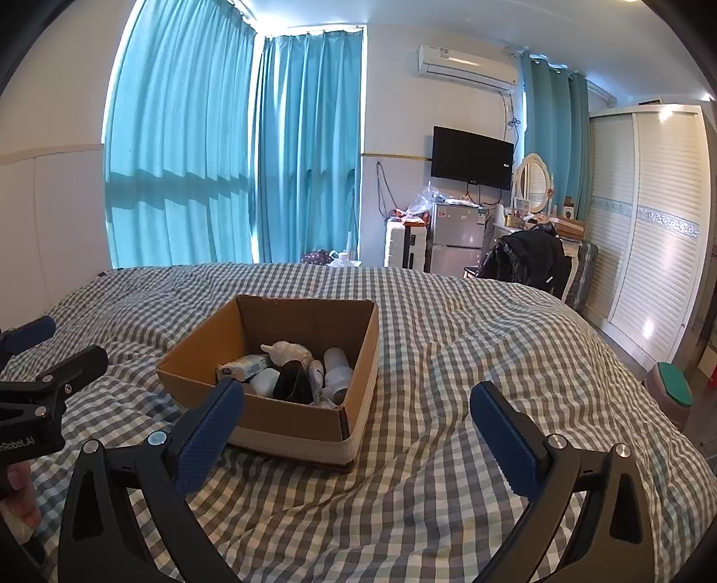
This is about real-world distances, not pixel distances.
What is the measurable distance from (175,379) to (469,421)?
32.4 centimetres

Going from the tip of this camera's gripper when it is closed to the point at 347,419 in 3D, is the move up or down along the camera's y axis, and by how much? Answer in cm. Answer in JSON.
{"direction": "down", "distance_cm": 5.9}

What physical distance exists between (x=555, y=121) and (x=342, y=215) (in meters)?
2.293

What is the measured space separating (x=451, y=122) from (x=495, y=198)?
75.4 cm

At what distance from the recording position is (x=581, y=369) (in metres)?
0.293

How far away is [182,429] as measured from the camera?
0.065 meters

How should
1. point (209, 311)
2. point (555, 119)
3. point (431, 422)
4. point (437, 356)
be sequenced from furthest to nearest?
1. point (555, 119)
2. point (209, 311)
3. point (437, 356)
4. point (431, 422)

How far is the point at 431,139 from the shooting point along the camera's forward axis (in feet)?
6.349

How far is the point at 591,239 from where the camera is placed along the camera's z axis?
6.254 feet

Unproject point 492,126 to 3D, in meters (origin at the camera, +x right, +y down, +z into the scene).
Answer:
(1.161, -1.509, 1.830)

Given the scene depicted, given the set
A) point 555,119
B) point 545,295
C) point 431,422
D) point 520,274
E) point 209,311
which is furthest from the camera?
point 555,119

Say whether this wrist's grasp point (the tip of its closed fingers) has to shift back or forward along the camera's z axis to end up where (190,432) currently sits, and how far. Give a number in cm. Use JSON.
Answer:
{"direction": "back", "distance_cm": 6.5}

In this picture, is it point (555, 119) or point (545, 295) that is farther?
point (555, 119)

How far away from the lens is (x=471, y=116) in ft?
5.966

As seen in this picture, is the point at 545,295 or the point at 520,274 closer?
the point at 545,295

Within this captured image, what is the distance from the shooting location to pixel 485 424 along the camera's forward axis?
8.9cm

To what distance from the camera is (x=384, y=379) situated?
36.8 centimetres

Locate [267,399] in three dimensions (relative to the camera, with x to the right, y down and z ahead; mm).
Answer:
(-74, 80, 207)

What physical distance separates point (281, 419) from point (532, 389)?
29.8 cm

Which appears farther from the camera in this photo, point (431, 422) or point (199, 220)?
point (199, 220)

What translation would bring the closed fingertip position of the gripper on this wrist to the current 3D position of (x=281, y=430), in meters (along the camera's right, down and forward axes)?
(-0.069, 0.078, 0.092)

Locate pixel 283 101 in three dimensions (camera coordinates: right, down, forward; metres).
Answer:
(-0.644, -1.728, 1.879)

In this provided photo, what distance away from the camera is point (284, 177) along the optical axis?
2169mm

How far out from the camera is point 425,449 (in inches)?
10.26

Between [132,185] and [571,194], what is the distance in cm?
327.3

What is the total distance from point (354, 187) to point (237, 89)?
1.322 m

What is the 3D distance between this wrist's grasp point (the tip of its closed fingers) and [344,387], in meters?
0.187
